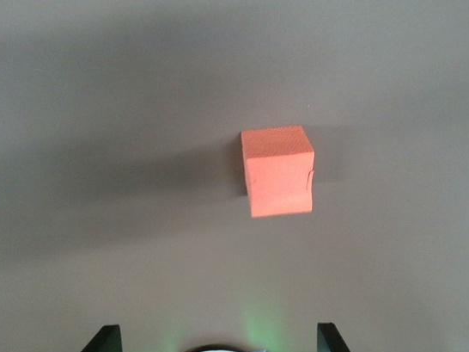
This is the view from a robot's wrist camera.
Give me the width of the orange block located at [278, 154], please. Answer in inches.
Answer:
2.5 inches.
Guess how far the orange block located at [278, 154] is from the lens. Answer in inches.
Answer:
11.7 inches.
